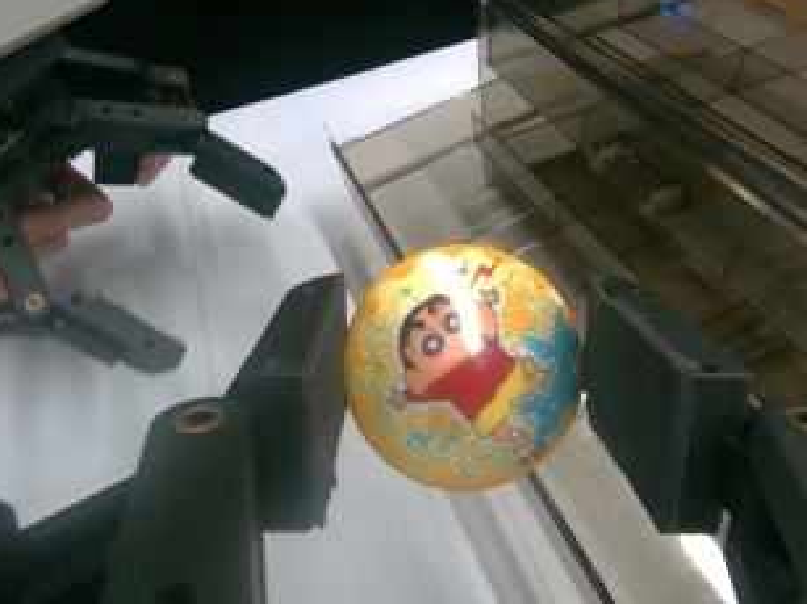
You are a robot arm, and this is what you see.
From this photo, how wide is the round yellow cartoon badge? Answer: Something like 3.7 cm.
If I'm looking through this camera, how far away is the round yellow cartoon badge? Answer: Approximately 8.5 cm.
